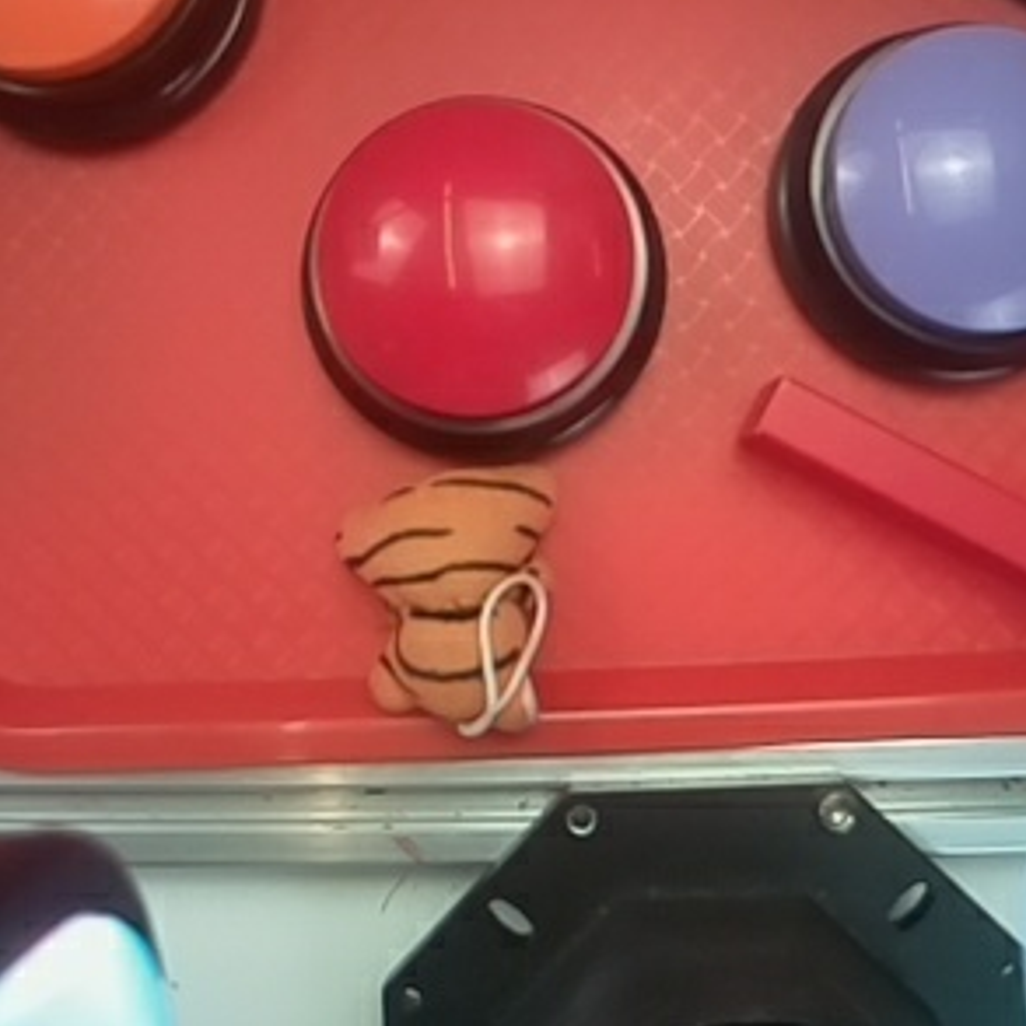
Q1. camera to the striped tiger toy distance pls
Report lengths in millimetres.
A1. The striped tiger toy sits about 253 millimetres away.

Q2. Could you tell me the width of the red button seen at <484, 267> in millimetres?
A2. Probably around 77 millimetres.

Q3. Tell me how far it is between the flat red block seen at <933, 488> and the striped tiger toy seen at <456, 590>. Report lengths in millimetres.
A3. Straight line: 110 millimetres.

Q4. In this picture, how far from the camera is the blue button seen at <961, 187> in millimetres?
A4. About 259 millimetres from the camera.

